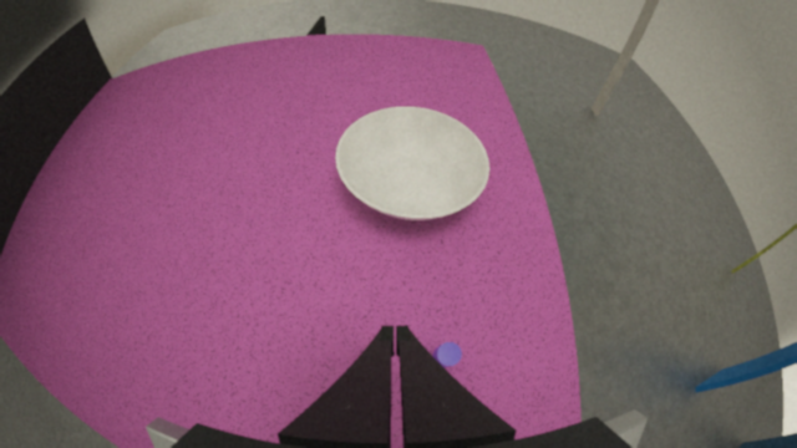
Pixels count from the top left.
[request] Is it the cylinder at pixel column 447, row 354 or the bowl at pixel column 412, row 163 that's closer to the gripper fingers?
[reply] The cylinder
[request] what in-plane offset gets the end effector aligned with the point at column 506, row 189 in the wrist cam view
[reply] 0.152 m to the right, then 0.115 m up
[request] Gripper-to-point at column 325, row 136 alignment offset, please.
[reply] 0.102 m to the left, then 0.200 m up
